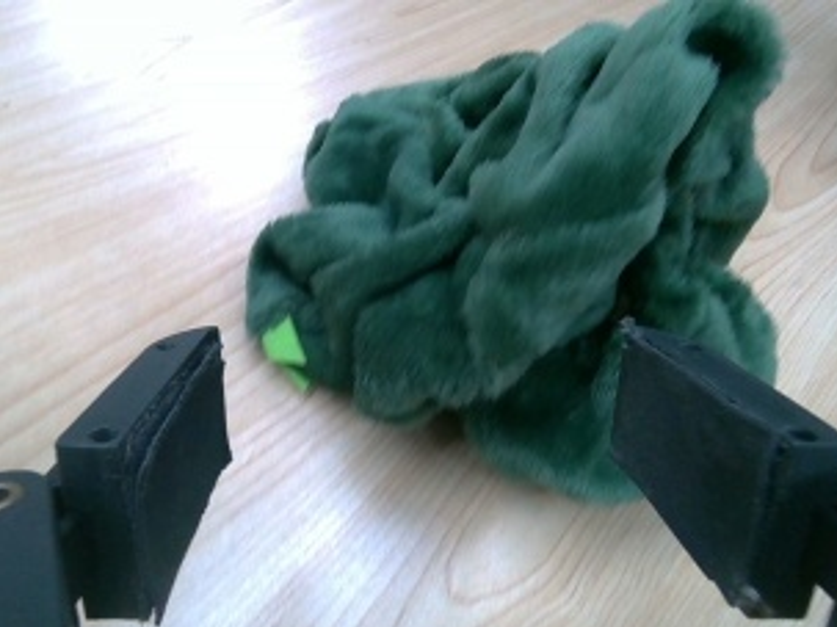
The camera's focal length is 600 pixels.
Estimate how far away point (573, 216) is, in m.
0.135
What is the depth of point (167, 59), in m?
0.304
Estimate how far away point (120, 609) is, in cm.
7.1
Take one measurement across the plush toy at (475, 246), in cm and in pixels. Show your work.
Real size ≈ 14.0 cm
Edge pixels: (258, 242), (733, 251)
Size in pixels = √((733 − 258)² + (251 − 242)²) = 475 px
